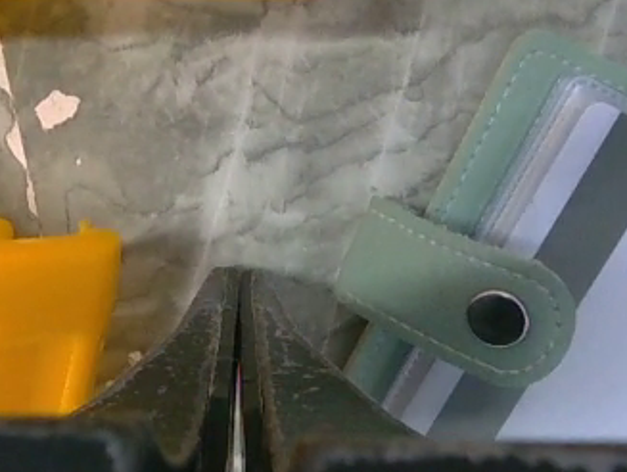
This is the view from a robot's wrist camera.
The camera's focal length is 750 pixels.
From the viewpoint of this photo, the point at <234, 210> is 15.0 centimeters away.
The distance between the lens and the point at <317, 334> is 15.8 centimeters.
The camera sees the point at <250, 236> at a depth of 15.1 centimeters.
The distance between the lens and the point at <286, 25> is 14.1 centimeters.
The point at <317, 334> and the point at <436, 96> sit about 5.4 centimeters from each other.
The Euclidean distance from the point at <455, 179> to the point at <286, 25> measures 4.5 centimeters.
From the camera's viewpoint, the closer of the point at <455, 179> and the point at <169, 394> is the point at <169, 394>.
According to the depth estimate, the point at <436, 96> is 14.6 centimeters from the camera.
